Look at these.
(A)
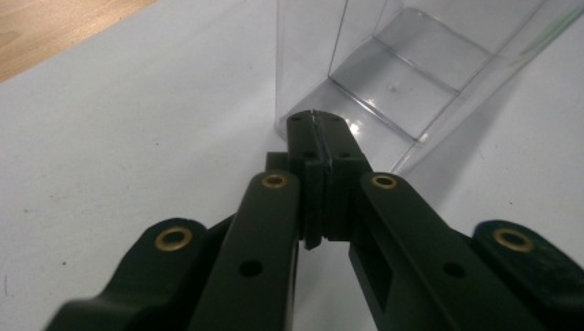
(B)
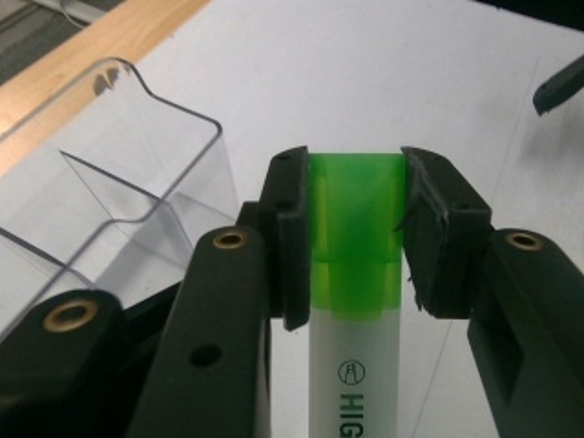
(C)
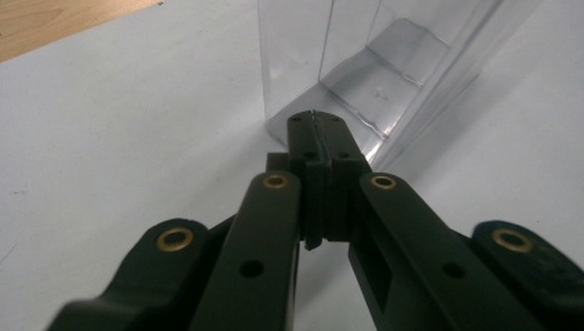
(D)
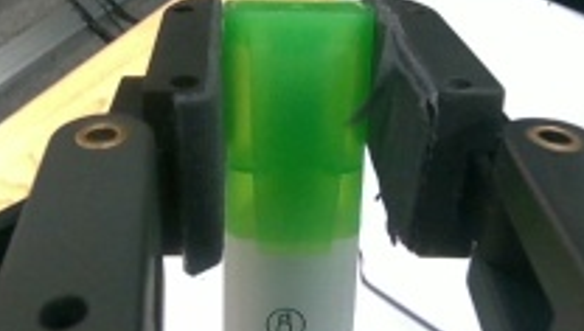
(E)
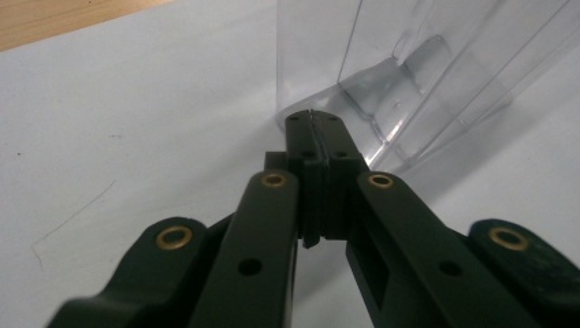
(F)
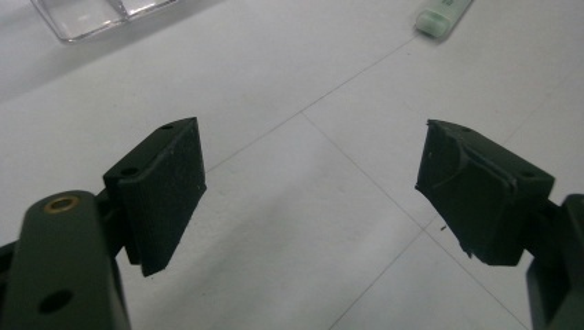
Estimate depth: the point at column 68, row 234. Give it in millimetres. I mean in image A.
113 millimetres
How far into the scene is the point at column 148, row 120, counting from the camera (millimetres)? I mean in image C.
150 millimetres
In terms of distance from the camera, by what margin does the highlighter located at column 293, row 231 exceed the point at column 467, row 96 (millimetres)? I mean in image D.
29 millimetres
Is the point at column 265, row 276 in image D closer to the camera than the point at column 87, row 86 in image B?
yep
